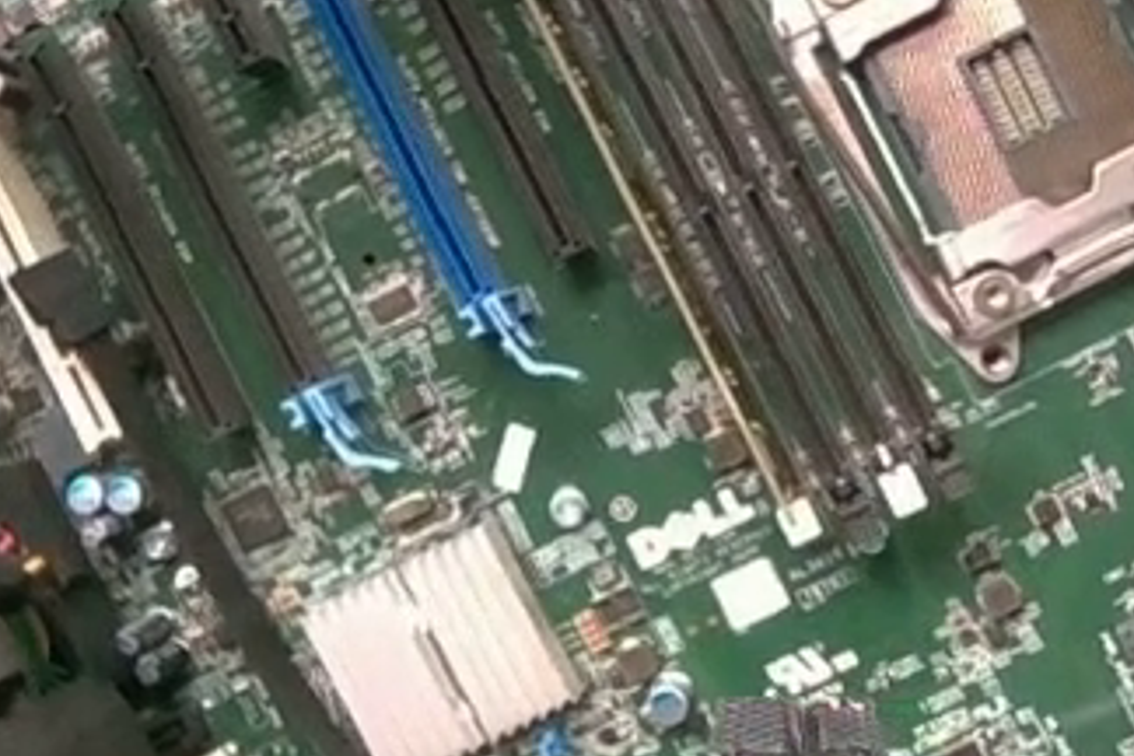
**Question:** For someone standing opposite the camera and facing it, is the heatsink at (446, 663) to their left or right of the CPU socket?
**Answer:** right

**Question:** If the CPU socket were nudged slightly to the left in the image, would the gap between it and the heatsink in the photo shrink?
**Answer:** yes

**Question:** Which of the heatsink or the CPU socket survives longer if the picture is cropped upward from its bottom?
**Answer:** the CPU socket

